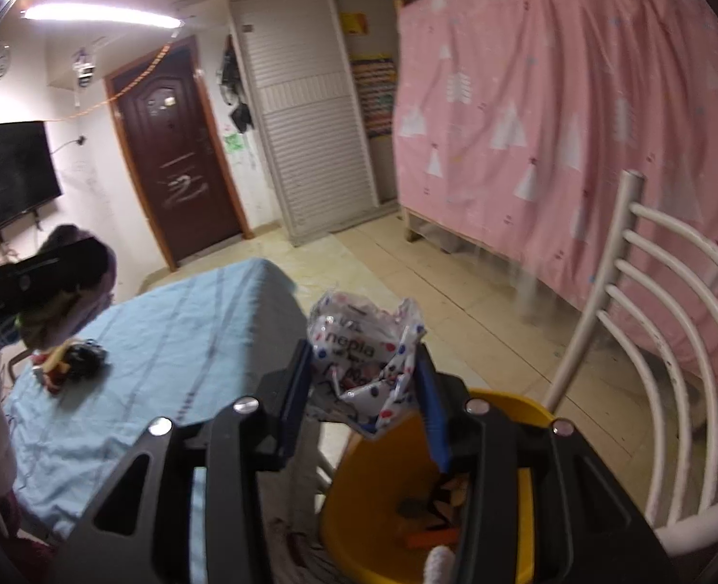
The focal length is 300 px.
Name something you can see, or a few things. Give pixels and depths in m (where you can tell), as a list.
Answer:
- white slatted chair (668, 339)
- crumpled white polka-dot nepia wrapper (361, 348): 0.108 m
- pink curtain (572, 122): 0.678 m
- yellow bin (380, 483): 0.317 m

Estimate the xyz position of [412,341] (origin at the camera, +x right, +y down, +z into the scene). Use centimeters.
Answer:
(2.0, 1.8, 10.8)

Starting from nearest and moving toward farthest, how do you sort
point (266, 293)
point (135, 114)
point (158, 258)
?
1. point (266, 293)
2. point (135, 114)
3. point (158, 258)

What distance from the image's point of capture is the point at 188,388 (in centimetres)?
21.7

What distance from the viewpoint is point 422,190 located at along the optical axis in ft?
5.056

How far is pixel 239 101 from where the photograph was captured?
63.70 inches

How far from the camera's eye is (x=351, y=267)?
1.824 metres

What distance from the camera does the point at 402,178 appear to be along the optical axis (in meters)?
1.664

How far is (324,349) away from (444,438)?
0.183ft

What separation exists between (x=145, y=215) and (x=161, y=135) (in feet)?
2.415

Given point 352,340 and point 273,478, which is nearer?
point 352,340

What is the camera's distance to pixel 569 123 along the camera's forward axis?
69.2cm

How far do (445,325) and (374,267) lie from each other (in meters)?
0.658

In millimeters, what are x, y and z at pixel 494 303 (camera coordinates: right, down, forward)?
(641, 56, 1301)

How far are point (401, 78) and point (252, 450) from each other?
1834mm

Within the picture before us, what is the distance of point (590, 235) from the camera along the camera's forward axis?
0.745 meters

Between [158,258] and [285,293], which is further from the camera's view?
[158,258]

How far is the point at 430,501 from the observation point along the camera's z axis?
346 millimetres
